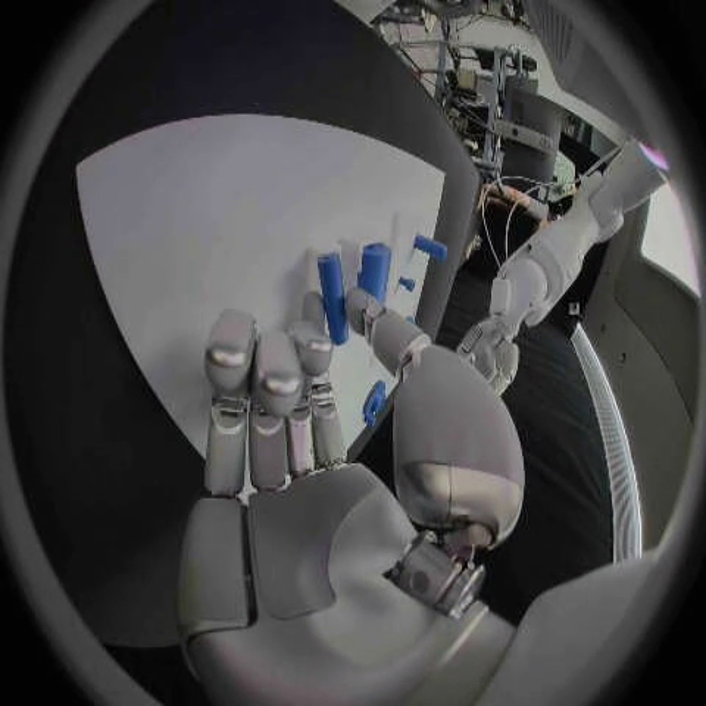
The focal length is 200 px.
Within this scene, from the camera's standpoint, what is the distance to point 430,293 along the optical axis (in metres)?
0.433

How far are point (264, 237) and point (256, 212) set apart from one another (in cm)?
1.2

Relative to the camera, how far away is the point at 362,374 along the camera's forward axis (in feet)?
0.916

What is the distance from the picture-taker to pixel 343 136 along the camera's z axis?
10.3 centimetres

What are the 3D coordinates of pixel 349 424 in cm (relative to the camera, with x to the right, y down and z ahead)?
(0.4, 9.5, 31.8)

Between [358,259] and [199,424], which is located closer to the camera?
[199,424]

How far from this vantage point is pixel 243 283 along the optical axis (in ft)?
0.323

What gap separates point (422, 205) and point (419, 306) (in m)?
0.196

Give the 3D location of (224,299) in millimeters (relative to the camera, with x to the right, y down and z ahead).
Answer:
(-66, -23, 93)

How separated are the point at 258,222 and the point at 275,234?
13 mm

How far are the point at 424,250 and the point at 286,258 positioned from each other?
0.618 feet

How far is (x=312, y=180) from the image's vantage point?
0.338 feet

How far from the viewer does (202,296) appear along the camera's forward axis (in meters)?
0.082

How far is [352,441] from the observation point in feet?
1.240

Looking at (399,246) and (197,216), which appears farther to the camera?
(399,246)

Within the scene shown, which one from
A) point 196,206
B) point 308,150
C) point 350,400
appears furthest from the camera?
point 350,400

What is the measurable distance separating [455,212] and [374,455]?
0.799 m

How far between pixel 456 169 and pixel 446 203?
70 mm

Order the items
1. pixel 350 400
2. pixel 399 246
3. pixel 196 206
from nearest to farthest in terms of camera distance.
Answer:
pixel 196 206 → pixel 399 246 → pixel 350 400

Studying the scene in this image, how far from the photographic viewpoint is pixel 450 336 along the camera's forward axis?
1.511 meters

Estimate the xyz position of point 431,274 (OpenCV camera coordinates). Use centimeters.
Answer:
(17.7, -13.1, 38.2)

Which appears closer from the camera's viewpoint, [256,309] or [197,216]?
[197,216]

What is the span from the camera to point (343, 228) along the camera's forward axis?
14.0 centimetres
